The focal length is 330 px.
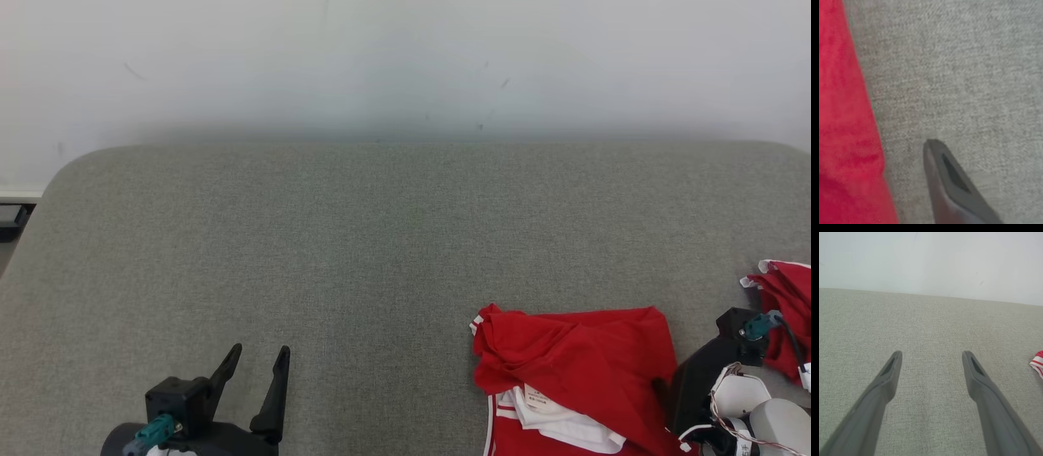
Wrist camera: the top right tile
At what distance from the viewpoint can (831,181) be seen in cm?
9.3

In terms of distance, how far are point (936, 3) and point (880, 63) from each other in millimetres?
26

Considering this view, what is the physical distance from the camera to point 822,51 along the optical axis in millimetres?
88

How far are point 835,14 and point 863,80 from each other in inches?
0.89

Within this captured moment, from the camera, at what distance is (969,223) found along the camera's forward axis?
0.077 m

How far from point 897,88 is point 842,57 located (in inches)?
0.87

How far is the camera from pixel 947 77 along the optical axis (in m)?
0.107

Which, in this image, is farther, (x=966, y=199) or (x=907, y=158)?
(x=907, y=158)

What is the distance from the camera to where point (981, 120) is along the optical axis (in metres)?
0.110

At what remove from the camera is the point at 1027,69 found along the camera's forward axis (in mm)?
112

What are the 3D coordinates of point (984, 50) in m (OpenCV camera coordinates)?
(0.017, -0.020, 0.109)

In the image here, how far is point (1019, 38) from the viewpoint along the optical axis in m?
0.111

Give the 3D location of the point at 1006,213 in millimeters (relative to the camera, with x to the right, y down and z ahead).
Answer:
(24, 33, 112)

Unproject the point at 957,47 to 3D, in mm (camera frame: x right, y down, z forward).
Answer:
(8, -21, 108)

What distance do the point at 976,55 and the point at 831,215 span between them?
0.068 metres

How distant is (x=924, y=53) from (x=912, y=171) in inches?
1.50

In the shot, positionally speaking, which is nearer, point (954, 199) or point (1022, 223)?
point (954, 199)

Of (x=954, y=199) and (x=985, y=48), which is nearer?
(x=954, y=199)

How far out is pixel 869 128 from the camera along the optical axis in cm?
9.5

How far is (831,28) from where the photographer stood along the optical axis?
0.088 metres

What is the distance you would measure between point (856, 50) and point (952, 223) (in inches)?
2.31
